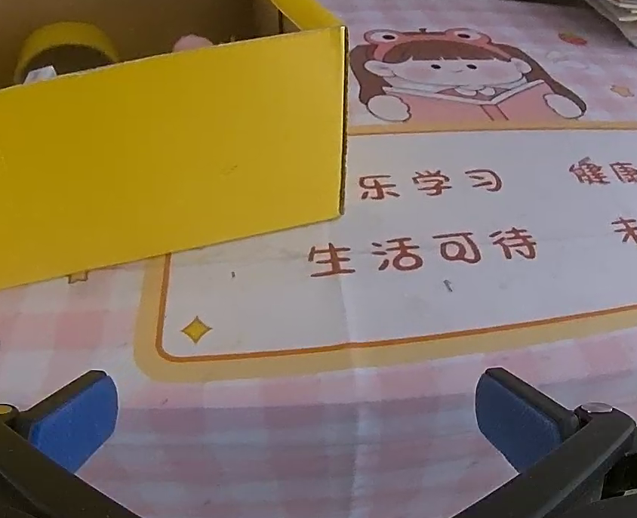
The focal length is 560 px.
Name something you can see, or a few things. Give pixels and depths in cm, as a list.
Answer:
- yellow tape roll (63, 43): 35.5 cm

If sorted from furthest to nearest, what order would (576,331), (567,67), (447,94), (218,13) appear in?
1. (567,67)
2. (447,94)
3. (218,13)
4. (576,331)

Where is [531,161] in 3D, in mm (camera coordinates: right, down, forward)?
(153, -68, 380)

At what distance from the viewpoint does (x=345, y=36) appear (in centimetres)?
25.4

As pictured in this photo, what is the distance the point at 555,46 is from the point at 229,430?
1.764ft

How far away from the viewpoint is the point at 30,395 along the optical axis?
9.29 inches

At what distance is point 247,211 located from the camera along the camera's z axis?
0.305m

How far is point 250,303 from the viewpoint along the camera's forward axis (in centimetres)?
28.2

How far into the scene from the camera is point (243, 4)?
41.5 cm

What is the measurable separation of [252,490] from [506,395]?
179 millimetres

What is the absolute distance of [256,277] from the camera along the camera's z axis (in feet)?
0.971

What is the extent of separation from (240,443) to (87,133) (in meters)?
0.159

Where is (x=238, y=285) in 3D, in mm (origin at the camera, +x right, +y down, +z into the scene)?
(-42, 14, 291)

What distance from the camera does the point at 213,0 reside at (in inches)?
16.05

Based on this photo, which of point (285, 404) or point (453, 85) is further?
point (453, 85)

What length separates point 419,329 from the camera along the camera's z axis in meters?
0.270

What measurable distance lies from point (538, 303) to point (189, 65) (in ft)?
0.691

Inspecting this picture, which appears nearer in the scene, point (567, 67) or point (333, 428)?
point (333, 428)
